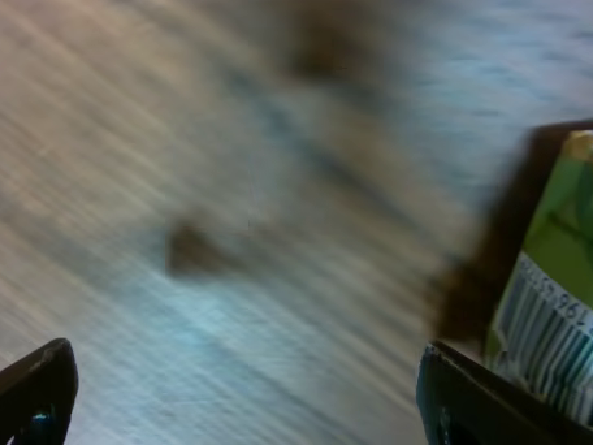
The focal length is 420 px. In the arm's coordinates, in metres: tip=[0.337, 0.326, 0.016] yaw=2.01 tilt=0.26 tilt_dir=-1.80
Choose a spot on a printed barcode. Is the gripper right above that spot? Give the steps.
Printed barcode: at (570, 353)
Spot straight below the gripper: (260, 317)
Error right in the image ≈ 0.060 m
Error up in the image ≈ 0.015 m, ignoring height (the point only appears below the landing spot because of the viewpoint)
Image right, in the arm's axes = (cos(yaw), sin(yaw)) = (cos(2.01), sin(2.01)) = (-0.425, 0.905)
Image up, in the arm's axes = (-sin(yaw), cos(yaw)) = (-0.905, -0.425)
Move = error right * image right + error up * image up = 0.060 * (-0.425, 0.905) + 0.015 * (-0.905, -0.425) = (-0.039, 0.048) m
New position = tip + move = (0.337, 0.326) + (-0.039, 0.048) = (0.298, 0.374) m
Length of the move = sqrt((-0.039)^2 + 0.048^2) = 0.062 m
Lined up (within 0.02 m)? 0.062 >= 0.02, so no
